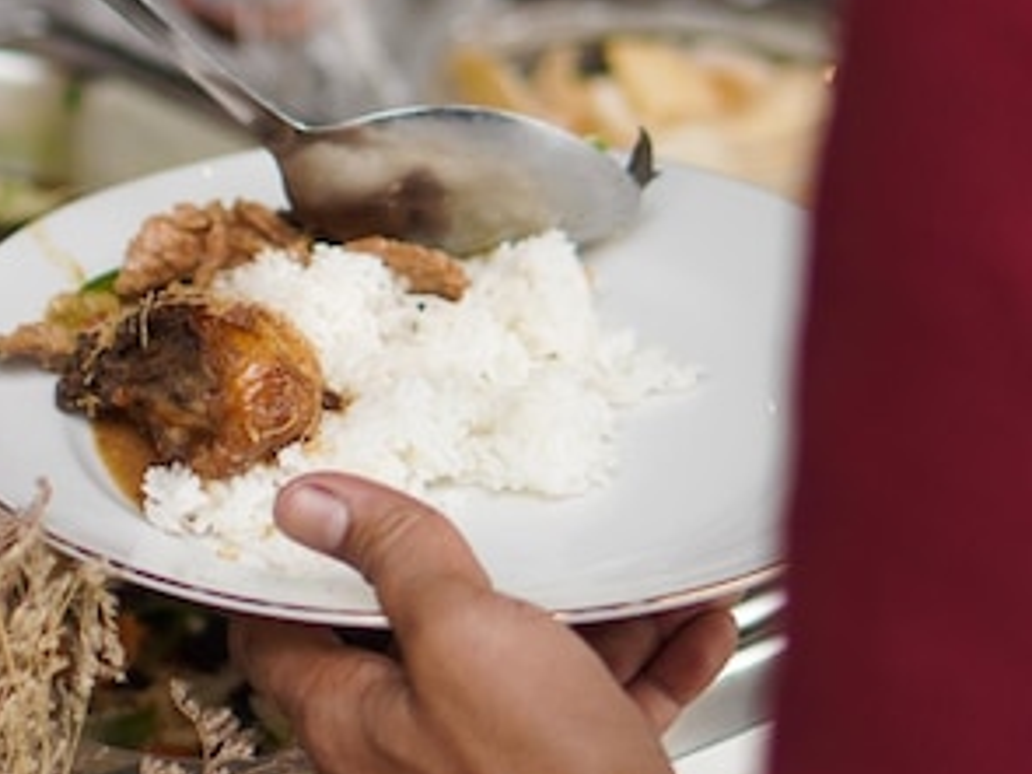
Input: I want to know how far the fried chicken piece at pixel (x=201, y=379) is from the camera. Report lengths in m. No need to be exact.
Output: Depth: 1.2 m.
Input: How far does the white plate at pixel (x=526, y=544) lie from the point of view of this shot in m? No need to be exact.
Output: Its depth is about 1.2 m.
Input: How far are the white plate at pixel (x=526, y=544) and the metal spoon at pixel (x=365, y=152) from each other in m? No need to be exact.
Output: Roughly 0.2 m.
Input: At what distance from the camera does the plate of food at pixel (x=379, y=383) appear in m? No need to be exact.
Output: The plate of food at pixel (x=379, y=383) sits about 1.2 m away.
